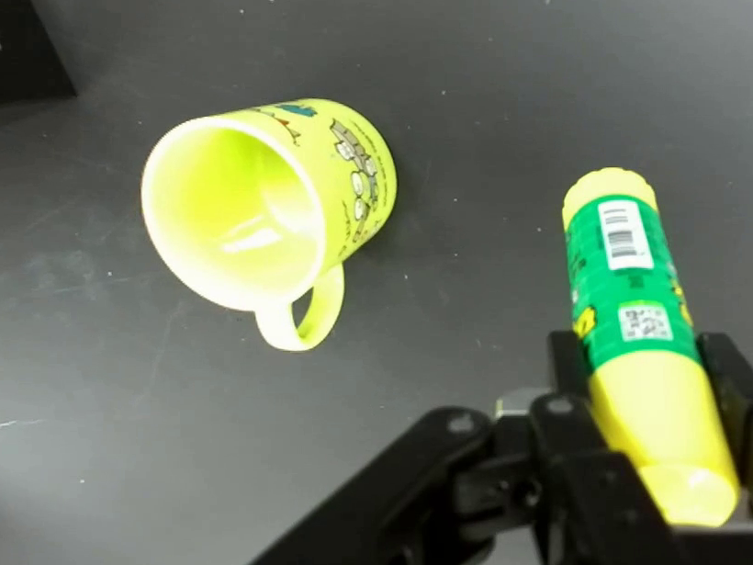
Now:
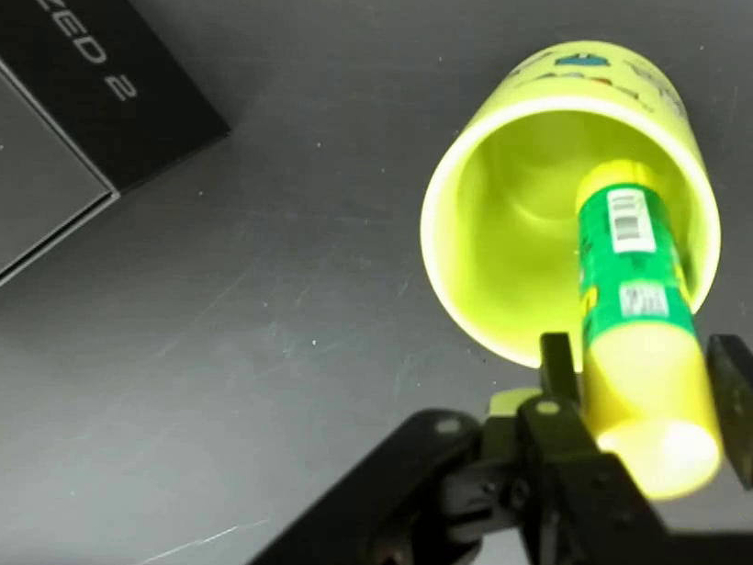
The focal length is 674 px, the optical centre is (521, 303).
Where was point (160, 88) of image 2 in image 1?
[21, 51]
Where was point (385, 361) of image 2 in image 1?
[162, 303]
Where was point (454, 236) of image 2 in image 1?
[178, 199]
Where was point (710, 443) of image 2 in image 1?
moved
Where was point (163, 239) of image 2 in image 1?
[7, 163]
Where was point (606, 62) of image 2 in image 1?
[316, 115]
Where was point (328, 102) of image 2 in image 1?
[152, 94]
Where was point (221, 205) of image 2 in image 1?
[58, 148]
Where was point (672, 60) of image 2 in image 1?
[391, 129]
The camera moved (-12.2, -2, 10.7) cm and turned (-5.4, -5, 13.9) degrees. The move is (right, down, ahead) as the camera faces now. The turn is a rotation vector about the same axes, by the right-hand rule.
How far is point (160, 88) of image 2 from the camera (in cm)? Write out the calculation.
Same point in image 1: (21, 51)
Lens distortion: small
Without the rotation = (21, 51) rotated by (5.4, 5, -13.9) degrees = (42, 114)
Disparity in x = 42 - 160 = -118 px
Pixels from centre = 42 - 521 = -479 px
Depth = (focal length × move right - pixels from centre × move ahead) / disparity = (674 × (-12.2) - (-479) × 10.7) / (-118) = (-8222.8 - (-5125.3)) / (-118) = -3097.5 / (-118) = 26.2 cm
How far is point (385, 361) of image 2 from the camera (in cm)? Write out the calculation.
Same point in image 1: (162, 303)
Lens distortion: small
Without the rotation = (162, 303) rotated by (5.4, 5, -13.9) degrees = (237, 317)
Disparity in x = 237 - 385 = -148 px
Pixels from centre = 237 - 521 = -284 px
Depth = (focal length × move right - pixels from centre × move ahead) / disparity = (674 × (-12.2) - (-284) × 10.7) / (-148) = (-8222.8 - (-3038.8)) / (-148) = -5184 / (-148) = 35.0 cm
